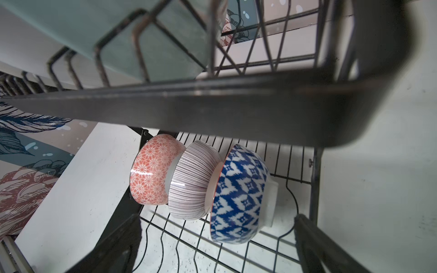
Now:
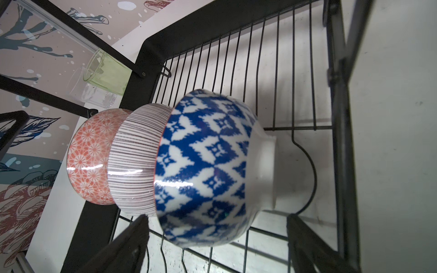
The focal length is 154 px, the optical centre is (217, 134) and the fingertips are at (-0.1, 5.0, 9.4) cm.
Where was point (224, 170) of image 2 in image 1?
[252, 197]
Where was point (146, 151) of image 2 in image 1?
[197, 174]
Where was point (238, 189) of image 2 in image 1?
[256, 209]
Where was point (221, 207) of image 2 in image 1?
[247, 217]
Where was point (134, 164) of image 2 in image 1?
[189, 181]
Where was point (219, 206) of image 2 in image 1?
[246, 216]
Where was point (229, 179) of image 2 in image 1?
[253, 203]
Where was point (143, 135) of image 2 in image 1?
[196, 163]
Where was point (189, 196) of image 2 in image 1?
[232, 207]
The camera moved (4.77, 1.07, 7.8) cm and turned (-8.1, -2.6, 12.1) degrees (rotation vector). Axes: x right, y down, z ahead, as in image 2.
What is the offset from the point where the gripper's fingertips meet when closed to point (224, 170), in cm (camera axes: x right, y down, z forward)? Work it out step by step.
In image 1: (252, 197)
Lens distortion: small
Without the rotation = (252, 197) rotated by (8.1, 2.6, -12.1) degrees = (268, 165)
Shift in x = 268 - 224 = 44 px
Pixels from centre = 268 - 217 = 51 px
Depth = (focal length × move right - pixels from centre × move ahead) / shift = (154 × 4.77 - 51 × 7.8) / 44 = (734.58 - 397.8) / 44 = 336.78 / 44 = 7.7 cm
Right of the camera = (x - centre x) × depth / focal length = (224 - 217) × 7.7 / 154 = 0.3 cm
Down from the camera = (y - centre y) × depth / focal length = (170 - 134) × 7.7 / 154 = 1.8 cm
Offset = (right, down, depth) - fingertips = (0.3, 1.8, 7.7) - (-0.1, 5.0, 9.4) = (0.4, -3.2, -1.7) cm
Would the fingertips close on that exact spot? no
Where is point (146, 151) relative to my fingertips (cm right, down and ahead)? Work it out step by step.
In image 1: (197, 174)
Lens distortion: small
Without the rotation = (197, 174) rotated by (8.1, 2.6, -12.1) degrees = (211, 154)
Shift in x = 211 - 146 = 65 px
Pixels from centre = 211 - 217 = -6 px
Depth = (focal length × move right - pixels from centre × move ahead) / shift = (154 × 4.77 - (-6) × 7.8) / 65 = (734.58 - (-46.8)) / 65 = 781.38 / 65 = 12.0 cm
Right of the camera = (x - centre x) × depth / focal length = (146 - 217) × 12.0 / 154 = -5.5 cm
Down from the camera = (y - centre y) × depth / focal length = (151 - 134) × 12.0 / 154 = 1.3 cm
Offset = (right, down, depth) - fingertips = (-5.5, 1.3, 12.0) - (-0.1, 5.0, 9.4) = (-5.4, -3.7, 2.6) cm
Would the fingertips close on that exact spot? no
